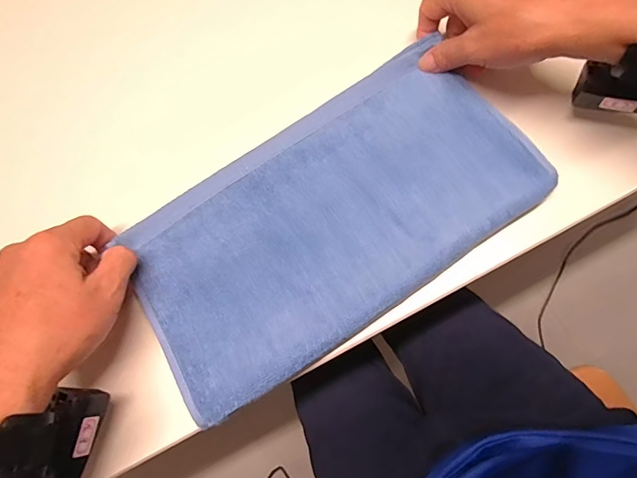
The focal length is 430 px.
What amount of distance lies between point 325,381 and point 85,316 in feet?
1.093

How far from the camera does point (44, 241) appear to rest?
0.296m

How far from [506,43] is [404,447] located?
45.2 cm

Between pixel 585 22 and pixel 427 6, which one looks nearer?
pixel 585 22

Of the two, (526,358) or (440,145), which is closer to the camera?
(440,145)

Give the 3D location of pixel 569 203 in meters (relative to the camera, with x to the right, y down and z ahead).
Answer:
(0.273, -0.038, 0.451)

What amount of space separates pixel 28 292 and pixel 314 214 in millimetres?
199

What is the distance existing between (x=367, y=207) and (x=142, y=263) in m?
0.187

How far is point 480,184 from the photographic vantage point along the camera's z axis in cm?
34.1

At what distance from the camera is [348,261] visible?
1.112 ft

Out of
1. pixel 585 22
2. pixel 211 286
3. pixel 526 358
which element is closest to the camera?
pixel 585 22

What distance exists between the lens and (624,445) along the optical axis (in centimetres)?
41.9

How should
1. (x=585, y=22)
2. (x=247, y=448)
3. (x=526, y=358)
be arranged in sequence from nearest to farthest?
(x=585, y=22) → (x=526, y=358) → (x=247, y=448)

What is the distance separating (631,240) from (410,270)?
1411 millimetres

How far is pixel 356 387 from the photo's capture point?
54.7 cm

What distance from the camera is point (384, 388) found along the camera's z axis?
55.4cm

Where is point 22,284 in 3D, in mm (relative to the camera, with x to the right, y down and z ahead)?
(-184, 29, 279)

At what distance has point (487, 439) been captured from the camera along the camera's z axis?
0.468 metres

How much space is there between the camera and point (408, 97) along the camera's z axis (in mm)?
371

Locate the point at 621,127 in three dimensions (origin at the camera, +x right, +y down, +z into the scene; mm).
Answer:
(279, -102, 381)

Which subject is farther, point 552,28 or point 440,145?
point 440,145

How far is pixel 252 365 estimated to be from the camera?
316mm

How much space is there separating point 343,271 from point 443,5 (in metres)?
0.226
